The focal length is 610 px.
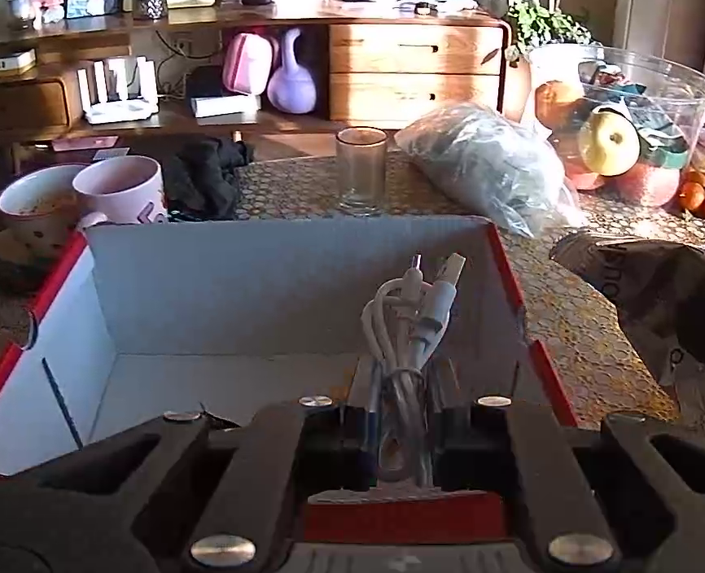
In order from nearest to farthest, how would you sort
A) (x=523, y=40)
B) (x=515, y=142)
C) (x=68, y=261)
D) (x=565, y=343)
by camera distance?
(x=68, y=261)
(x=565, y=343)
(x=515, y=142)
(x=523, y=40)

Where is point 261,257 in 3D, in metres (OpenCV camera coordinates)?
(-0.060, -0.018, 0.398)

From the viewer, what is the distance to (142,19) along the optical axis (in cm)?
165.1

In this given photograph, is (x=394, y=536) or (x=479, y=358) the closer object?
(x=394, y=536)

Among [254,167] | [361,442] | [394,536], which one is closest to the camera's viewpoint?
[361,442]

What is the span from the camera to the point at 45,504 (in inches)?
2.67

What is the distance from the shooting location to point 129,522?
6.6 cm

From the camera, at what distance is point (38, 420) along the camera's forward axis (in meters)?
0.308

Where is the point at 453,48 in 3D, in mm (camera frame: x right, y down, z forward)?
(285, -678, 1635)

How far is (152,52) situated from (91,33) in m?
0.258

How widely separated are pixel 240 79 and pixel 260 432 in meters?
1.818

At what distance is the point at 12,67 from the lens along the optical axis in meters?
1.666

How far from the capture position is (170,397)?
40.5 centimetres

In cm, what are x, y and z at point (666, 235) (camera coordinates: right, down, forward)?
(33.0, -4.9, 58.2)

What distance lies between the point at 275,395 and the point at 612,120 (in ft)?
1.438

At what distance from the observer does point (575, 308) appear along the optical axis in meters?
0.486

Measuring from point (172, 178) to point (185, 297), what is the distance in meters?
0.246

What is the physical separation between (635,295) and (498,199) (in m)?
0.410

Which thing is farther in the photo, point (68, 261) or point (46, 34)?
point (46, 34)

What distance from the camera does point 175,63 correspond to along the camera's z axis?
191.9 cm

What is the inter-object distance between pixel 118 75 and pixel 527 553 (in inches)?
80.79

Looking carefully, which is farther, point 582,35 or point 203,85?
point 203,85

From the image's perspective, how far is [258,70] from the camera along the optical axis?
68.48 inches
